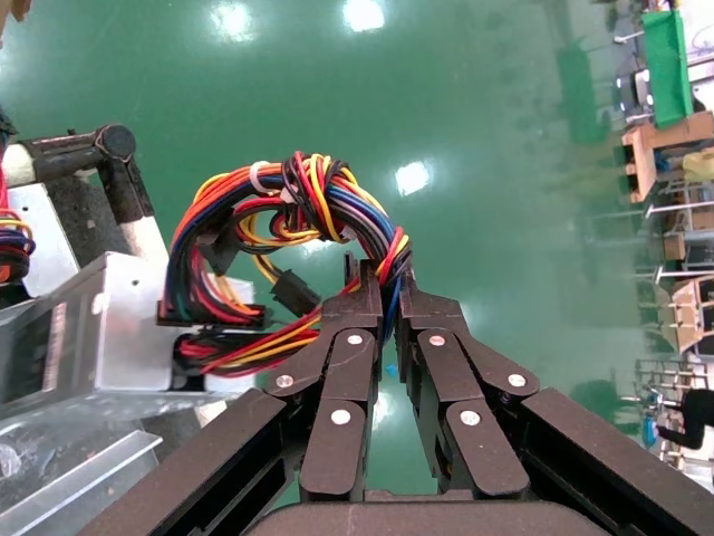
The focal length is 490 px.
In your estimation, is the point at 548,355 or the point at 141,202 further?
the point at 548,355

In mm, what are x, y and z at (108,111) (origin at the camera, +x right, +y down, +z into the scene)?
(-638, -403, 1242)

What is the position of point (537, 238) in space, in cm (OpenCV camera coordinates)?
(128.9, -21.1, 349.0)

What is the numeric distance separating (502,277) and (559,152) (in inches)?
61.92

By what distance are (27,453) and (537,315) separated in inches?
134.22

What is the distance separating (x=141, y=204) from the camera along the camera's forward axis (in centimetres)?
40.4

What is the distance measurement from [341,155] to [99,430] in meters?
1.623

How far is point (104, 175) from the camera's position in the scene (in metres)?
0.392

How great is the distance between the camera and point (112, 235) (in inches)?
17.80

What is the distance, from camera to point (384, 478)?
2.028m

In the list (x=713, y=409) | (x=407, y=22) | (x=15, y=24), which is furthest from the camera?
(x=713, y=409)

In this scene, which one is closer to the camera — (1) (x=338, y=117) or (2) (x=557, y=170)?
(1) (x=338, y=117)

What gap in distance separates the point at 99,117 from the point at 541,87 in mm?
3381

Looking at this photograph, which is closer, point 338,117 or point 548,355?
point 338,117

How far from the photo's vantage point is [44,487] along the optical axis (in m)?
0.386

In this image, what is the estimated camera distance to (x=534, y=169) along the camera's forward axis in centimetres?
352.6

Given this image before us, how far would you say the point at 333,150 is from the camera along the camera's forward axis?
1.895 meters

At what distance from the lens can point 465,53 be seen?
2.807 metres

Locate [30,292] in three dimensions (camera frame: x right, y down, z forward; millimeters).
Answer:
(-186, 14, 274)

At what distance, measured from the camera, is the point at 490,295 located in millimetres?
2885

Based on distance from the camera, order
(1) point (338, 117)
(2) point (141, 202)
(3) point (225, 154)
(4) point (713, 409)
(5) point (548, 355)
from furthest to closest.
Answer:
(4) point (713, 409), (5) point (548, 355), (1) point (338, 117), (3) point (225, 154), (2) point (141, 202)

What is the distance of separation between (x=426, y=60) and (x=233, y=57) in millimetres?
1241

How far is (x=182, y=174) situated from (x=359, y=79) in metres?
0.982
